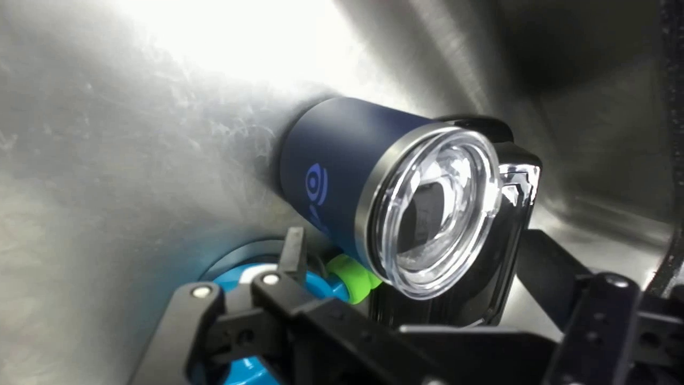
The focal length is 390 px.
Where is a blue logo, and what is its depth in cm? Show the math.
Location: (317, 174)
Edge pixels: (316, 163), (316, 226)
Size in the image = 226 - 163 = 63 px
Physical size: about 3.6 cm
Depth = focal length * physical size / size in the image = 390 * 3.6 / 63 = 22.3 cm
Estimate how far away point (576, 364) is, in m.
0.07
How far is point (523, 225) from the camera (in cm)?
33.2
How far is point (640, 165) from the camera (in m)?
0.32
